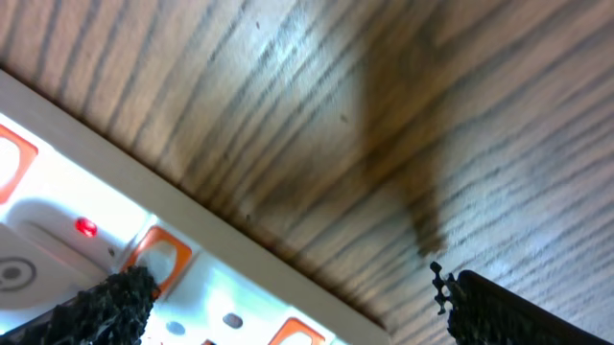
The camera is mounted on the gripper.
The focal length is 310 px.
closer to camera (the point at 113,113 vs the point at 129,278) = point at 129,278
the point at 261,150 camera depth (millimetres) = 106
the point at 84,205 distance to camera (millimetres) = 97
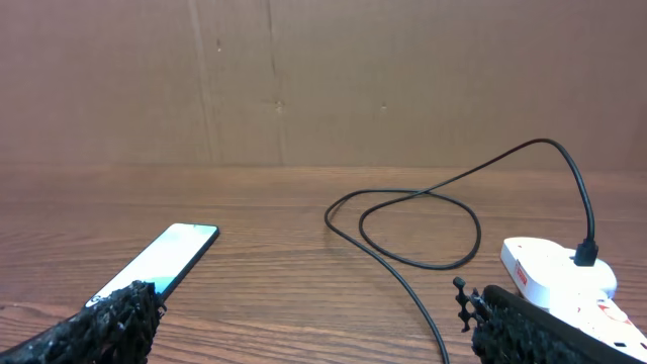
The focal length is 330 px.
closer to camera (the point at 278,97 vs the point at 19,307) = point at 19,307
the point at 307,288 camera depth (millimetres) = 345
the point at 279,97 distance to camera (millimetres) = 596
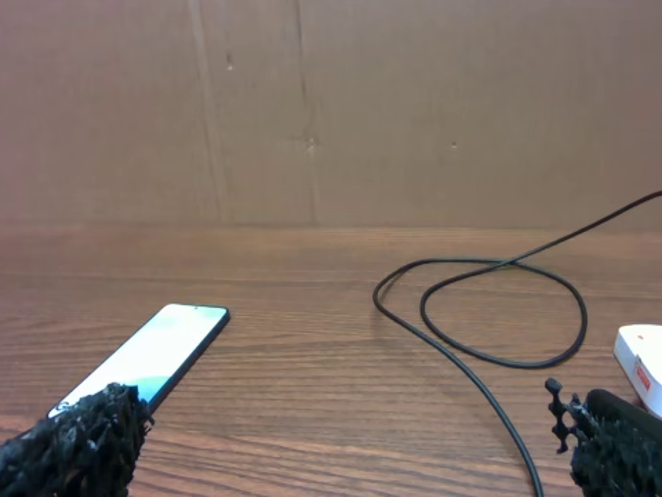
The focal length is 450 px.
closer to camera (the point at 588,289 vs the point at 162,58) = point at 588,289
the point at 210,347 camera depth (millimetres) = 418
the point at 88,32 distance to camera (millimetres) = 612
